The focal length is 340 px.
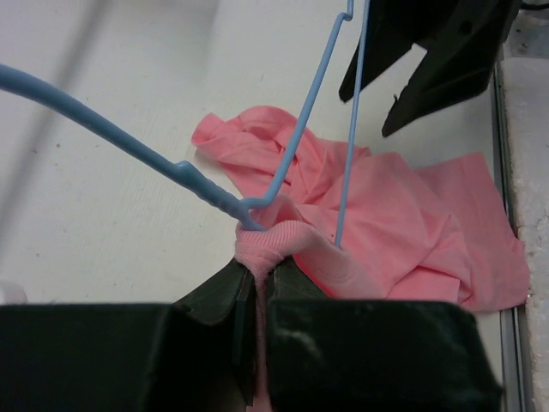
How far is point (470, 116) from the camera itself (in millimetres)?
380

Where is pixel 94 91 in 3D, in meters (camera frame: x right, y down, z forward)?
(-0.223, -0.146, 0.407)

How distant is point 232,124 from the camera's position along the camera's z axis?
1.199ft

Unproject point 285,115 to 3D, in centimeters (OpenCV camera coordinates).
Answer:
(0.9, -10.0, 35.4)

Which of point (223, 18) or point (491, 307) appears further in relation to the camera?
point (223, 18)

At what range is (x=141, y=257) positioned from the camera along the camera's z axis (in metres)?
0.334

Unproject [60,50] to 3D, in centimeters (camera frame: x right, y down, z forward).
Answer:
(-28.2, -20.9, 43.2)

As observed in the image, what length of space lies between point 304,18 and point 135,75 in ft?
0.757

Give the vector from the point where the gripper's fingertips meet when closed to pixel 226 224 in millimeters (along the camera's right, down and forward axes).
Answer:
(-46, -2, 194)

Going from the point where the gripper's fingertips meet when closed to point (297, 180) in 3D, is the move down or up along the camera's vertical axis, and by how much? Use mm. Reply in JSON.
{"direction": "up", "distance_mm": 44}

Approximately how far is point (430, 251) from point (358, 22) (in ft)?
1.055

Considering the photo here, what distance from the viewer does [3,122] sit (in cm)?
39.5

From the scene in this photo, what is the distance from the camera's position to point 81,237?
34.3 centimetres

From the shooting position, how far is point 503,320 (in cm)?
30.4

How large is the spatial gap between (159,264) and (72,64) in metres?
0.295

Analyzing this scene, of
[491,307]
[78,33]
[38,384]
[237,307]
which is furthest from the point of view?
[78,33]

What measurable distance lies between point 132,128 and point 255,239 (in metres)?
0.337

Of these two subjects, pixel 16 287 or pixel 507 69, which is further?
pixel 507 69

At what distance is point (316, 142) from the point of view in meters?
0.316

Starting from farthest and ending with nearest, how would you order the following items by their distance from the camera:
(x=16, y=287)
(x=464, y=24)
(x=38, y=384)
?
1. (x=16, y=287)
2. (x=464, y=24)
3. (x=38, y=384)

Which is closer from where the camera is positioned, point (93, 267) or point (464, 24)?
point (464, 24)

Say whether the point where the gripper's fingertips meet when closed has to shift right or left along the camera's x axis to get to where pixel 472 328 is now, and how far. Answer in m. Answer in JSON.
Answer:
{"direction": "right", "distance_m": 0.025}

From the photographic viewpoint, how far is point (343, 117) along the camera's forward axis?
38.3 centimetres

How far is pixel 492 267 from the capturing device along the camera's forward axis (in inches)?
11.93

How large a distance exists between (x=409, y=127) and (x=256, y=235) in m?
0.325

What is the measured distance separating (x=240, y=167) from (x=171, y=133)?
97 millimetres

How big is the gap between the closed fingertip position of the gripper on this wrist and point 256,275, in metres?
0.045
